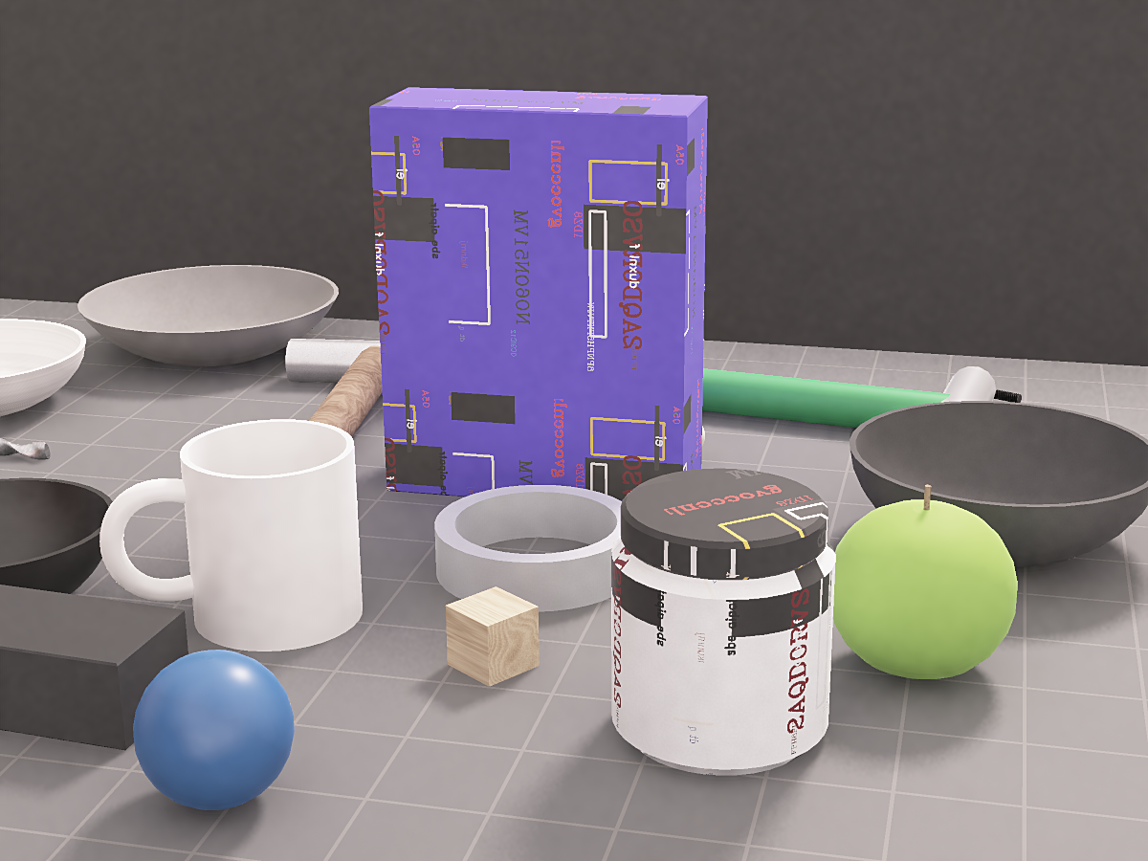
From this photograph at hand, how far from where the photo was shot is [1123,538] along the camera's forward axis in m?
0.876

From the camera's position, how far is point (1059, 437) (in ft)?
2.995

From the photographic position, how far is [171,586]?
2.552ft

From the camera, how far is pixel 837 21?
4.450 ft

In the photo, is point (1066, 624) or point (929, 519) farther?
point (1066, 624)

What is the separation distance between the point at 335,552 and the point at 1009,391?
1.619 ft

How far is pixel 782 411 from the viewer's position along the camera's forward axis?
3.382 feet

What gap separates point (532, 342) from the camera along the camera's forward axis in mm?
897

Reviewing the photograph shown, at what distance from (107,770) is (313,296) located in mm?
584

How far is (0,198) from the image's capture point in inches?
61.83

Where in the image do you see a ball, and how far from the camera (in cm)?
(213,730), 61.8 cm

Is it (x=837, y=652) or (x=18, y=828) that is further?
(x=837, y=652)

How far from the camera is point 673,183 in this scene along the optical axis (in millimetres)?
854

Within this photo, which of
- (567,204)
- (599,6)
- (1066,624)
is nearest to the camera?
(1066,624)

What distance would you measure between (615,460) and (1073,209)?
0.606m

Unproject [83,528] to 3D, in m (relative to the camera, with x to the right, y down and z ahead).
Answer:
(-0.230, 0.046, 0.843)

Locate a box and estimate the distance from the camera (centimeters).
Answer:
(540,287), 88.7 centimeters

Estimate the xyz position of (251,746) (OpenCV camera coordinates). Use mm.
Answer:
(-112, 110, 624)

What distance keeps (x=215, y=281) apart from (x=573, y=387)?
436mm
